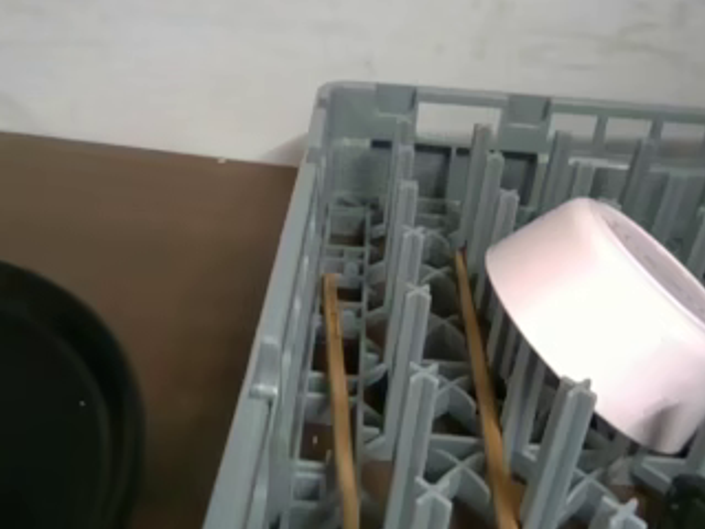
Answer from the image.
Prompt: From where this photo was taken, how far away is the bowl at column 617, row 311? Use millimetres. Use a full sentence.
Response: By my estimate, the bowl at column 617, row 311 is 287 mm from the camera.

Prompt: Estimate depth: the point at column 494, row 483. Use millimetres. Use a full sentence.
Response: The point at column 494, row 483 has a depth from the camera of 309 mm.

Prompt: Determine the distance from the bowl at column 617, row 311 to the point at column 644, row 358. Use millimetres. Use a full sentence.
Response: The real-world distance between the bowl at column 617, row 311 and the point at column 644, row 358 is approximately 20 mm.

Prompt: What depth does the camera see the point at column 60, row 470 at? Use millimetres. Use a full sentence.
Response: The point at column 60, row 470 lies at roughly 322 mm from the camera.

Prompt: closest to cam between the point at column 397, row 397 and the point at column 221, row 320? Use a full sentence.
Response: Between the point at column 397, row 397 and the point at column 221, row 320, the one more in the foreground is the point at column 397, row 397.

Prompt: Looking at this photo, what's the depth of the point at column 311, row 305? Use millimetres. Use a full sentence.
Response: From where the picture was taken, the point at column 311, row 305 is about 362 mm away.

